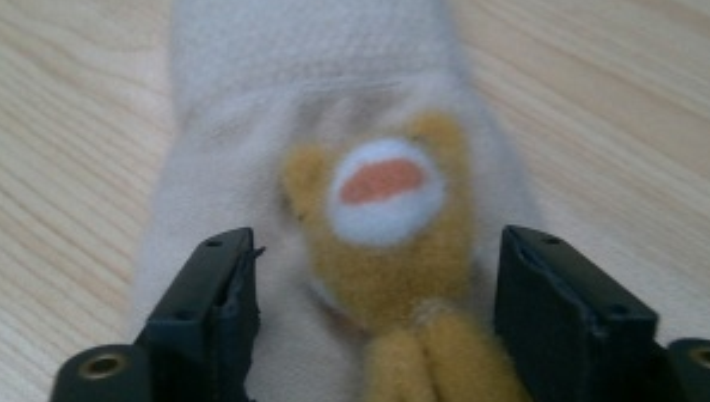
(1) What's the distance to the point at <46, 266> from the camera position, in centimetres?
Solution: about 12.1 centimetres
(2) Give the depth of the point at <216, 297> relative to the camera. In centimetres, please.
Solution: about 7.1 centimetres
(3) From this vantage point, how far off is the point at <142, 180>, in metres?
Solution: about 0.132 metres
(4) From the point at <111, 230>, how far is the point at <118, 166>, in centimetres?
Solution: about 1.8 centimetres
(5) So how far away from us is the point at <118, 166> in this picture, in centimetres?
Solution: about 13.4 centimetres
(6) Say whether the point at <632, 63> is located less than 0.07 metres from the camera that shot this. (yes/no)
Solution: no
